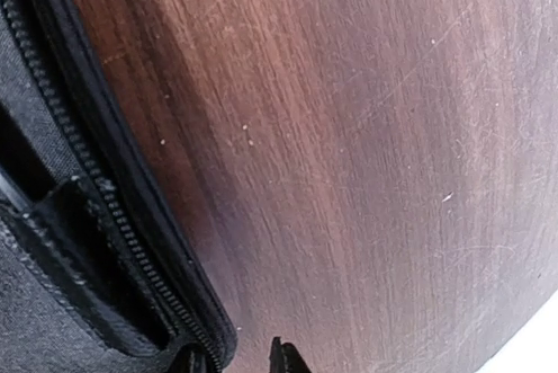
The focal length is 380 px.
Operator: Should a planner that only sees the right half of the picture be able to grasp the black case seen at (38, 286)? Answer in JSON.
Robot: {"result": "no"}
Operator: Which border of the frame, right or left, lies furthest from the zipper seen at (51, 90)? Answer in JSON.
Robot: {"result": "right"}
